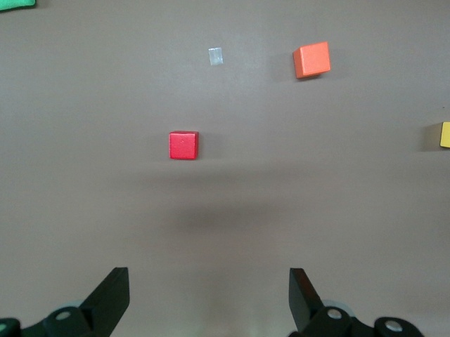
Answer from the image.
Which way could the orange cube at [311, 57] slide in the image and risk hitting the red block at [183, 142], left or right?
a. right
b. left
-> b. left
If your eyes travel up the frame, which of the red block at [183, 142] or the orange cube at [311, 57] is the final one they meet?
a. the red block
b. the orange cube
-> b. the orange cube
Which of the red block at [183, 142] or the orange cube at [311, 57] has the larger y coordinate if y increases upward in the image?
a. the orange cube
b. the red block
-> a. the orange cube
